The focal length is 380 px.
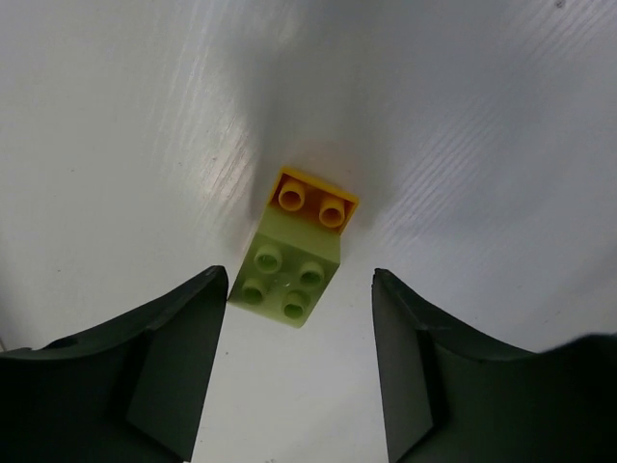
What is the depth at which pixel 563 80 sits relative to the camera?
0.426 feet

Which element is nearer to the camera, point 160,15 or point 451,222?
point 160,15

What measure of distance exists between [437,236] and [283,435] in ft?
0.601

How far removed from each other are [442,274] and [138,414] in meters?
0.142

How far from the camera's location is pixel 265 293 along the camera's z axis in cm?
13.9

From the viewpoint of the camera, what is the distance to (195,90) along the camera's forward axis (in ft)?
0.462

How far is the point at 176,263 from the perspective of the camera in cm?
18.6

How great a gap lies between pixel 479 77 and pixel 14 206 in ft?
0.676

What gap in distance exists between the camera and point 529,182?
0.150m

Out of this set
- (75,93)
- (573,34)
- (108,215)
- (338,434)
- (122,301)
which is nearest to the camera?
(573,34)

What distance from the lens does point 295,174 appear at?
0.139 m

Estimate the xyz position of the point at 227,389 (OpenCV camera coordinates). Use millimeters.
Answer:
(-51, 97, 238)

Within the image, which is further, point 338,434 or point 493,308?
point 338,434

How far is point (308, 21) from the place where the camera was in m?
0.126

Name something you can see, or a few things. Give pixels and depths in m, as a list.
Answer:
- lime green brick [285,280]: 0.137 m
- orange brick [313,204]: 0.142 m

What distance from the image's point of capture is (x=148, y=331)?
0.273 ft

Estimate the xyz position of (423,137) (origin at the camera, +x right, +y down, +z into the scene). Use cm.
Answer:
(4.4, -3.7, 14.4)
